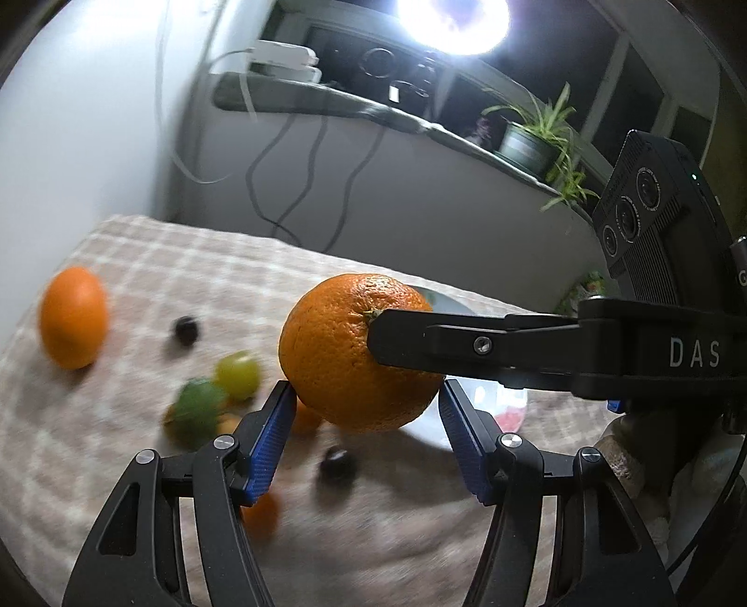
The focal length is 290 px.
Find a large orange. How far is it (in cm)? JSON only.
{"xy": [330, 367], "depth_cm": 9.9}
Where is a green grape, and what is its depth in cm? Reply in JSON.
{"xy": [237, 371], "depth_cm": 16.9}
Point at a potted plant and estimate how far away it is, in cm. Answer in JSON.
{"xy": [532, 146], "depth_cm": 54.2}
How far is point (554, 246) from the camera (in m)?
0.69
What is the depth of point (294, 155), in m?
0.48
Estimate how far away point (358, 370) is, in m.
0.10
